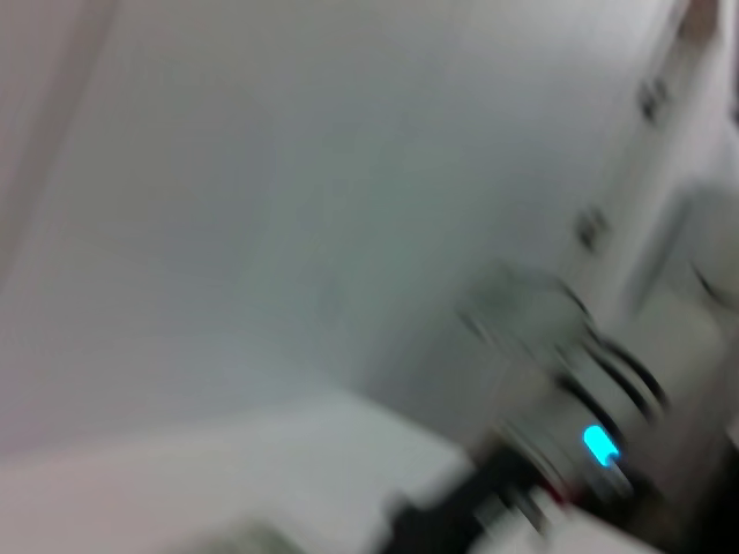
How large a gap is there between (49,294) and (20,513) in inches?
5.50

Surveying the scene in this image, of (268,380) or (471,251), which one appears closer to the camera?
(268,380)

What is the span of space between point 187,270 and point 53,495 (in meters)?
0.194

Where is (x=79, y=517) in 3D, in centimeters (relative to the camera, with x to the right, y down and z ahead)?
(-17.4, 14.7, 43.8)

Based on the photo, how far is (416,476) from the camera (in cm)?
72.0

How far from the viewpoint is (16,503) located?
0.432 m

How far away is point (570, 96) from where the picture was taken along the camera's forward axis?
1095 millimetres

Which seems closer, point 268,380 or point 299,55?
point 299,55

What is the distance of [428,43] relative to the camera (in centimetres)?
73.8

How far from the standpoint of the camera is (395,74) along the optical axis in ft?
2.323

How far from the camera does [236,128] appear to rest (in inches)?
22.01

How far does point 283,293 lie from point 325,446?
162mm

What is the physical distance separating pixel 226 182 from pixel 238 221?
3.9cm

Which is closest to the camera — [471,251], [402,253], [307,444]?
[307,444]

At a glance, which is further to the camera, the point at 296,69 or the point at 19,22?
the point at 296,69

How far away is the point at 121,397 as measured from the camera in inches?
21.94

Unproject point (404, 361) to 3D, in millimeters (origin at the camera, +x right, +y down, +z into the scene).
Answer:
(58, 111, 949)

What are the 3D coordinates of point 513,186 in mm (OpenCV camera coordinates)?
(223, -138, 1036)

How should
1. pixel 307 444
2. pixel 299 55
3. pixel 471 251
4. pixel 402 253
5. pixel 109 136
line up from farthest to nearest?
pixel 471 251, pixel 402 253, pixel 307 444, pixel 299 55, pixel 109 136

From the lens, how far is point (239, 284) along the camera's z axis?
62.7cm

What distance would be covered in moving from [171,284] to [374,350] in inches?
14.28

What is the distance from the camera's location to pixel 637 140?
136.6 centimetres

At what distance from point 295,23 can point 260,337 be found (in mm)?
286
